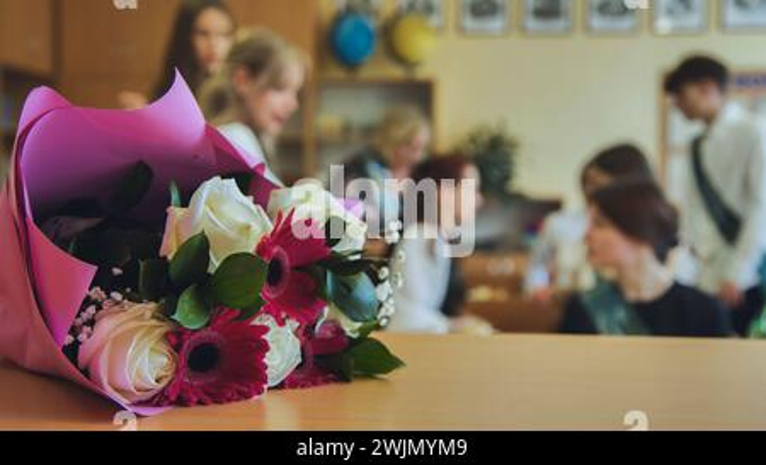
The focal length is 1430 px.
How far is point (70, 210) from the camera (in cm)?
211.1
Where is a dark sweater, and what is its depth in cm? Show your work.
Position in the image: (663, 315)
Edge pixels: (564, 315), (727, 315)
Span in pixels = 727 - 564 = 163 px
True span ~ 40.8 cm
Distance = focal length * true span / span in pixels = 1430 * 40.8 / 163 = 357.9 cm
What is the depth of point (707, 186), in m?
5.079
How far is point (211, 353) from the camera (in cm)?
204.6
